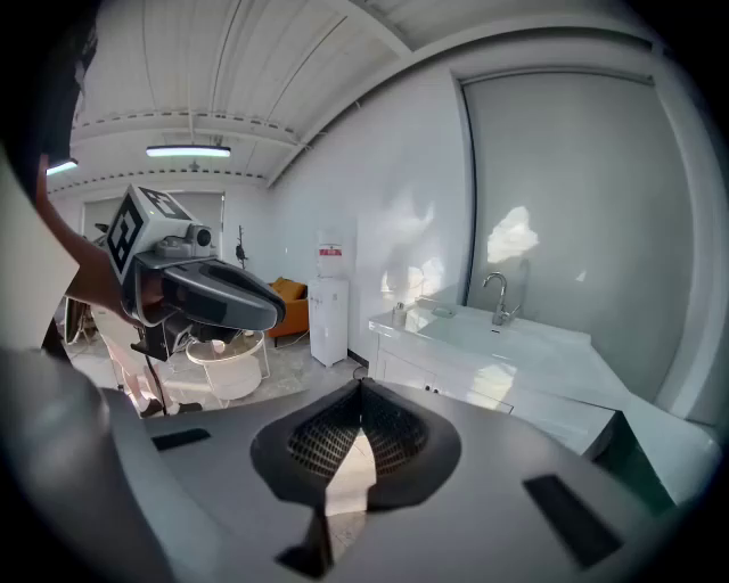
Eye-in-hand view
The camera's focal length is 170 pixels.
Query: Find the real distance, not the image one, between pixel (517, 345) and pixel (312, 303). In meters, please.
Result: 1.553 meters
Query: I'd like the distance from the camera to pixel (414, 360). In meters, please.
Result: 0.658 meters
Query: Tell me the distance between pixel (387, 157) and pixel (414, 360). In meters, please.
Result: 1.441 meters
